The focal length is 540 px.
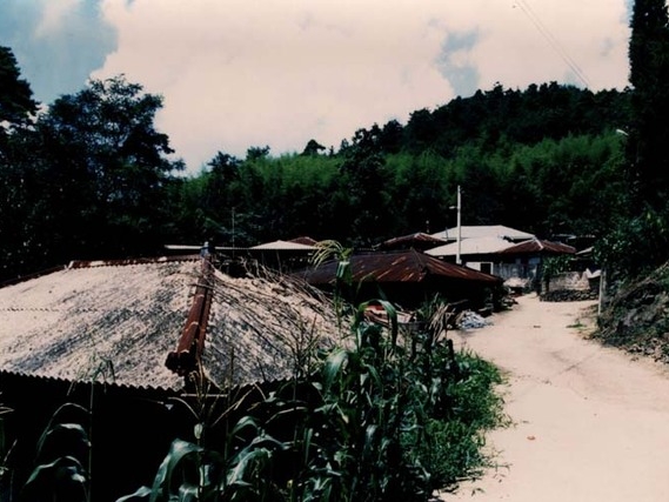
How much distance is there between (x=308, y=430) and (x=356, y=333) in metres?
0.82

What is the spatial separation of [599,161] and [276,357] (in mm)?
49993

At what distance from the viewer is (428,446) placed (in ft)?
19.1

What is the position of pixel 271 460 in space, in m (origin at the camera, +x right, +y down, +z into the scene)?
(-0.36, 1.19, 3.08)

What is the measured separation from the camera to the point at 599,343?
45.4 feet

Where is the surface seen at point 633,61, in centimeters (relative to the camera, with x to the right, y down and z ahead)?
(1498, -950, 2738)

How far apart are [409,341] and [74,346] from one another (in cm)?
433

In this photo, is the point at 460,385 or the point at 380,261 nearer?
the point at 460,385

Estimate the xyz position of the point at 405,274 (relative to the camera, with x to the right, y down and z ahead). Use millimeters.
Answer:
(2194, 731, 16934)

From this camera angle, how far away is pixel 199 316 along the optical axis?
4939 millimetres

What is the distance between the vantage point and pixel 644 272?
16.3 meters

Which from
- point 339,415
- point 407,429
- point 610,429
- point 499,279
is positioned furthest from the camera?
point 499,279

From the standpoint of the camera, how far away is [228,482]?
9.68 ft

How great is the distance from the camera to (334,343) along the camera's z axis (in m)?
5.55

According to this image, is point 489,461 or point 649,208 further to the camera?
point 649,208

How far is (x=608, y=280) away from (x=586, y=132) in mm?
44110

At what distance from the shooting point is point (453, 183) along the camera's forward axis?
48276 mm

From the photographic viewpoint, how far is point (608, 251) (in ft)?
60.7

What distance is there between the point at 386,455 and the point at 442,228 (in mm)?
43541

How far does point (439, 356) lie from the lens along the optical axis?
824cm

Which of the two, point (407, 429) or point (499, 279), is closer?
point (407, 429)

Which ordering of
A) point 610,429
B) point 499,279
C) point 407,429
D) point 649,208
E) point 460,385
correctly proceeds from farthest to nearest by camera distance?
point 499,279 → point 649,208 → point 460,385 → point 610,429 → point 407,429

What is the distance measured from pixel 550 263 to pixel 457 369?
2119 centimetres
